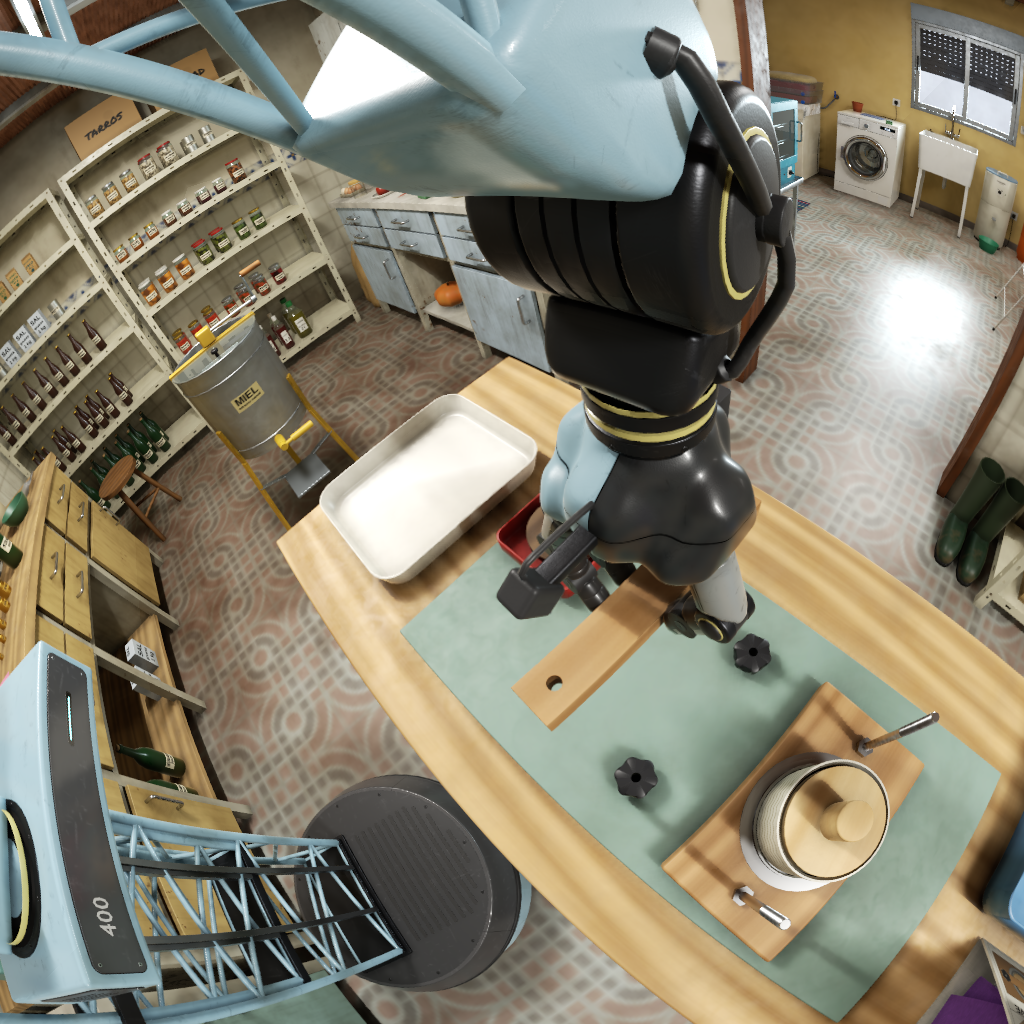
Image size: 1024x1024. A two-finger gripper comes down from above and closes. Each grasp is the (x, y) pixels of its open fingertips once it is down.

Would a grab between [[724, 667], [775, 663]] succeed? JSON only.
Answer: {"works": true}

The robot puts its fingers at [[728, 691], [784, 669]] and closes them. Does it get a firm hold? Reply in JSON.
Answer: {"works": false, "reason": "slips"}

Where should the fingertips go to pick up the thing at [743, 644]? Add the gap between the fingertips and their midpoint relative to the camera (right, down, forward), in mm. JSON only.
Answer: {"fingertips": [[727, 642], [772, 673]], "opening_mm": 67, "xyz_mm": [275, 169, 492]}

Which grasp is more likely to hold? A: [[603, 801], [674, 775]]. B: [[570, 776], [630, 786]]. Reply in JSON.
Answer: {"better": "A", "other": "finger_hits_object"}

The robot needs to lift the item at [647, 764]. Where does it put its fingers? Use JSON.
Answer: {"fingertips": [[604, 774], [665, 782]]}

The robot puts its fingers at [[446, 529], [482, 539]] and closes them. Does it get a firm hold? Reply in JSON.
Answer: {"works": true}

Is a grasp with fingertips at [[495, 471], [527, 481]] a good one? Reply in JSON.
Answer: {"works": false, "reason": "off_balance"}

